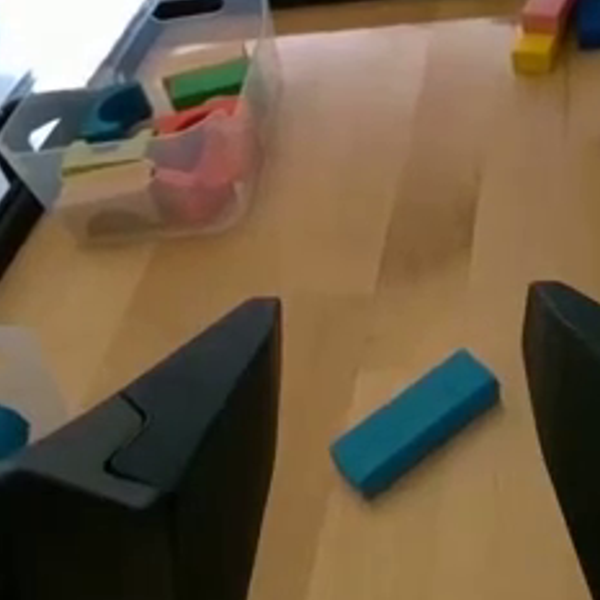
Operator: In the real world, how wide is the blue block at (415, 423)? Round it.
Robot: Roughly 0.03 meters
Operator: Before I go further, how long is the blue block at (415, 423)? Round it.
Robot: Roughly 0.08 meters
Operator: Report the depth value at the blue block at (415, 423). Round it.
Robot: Roughly 0.35 meters
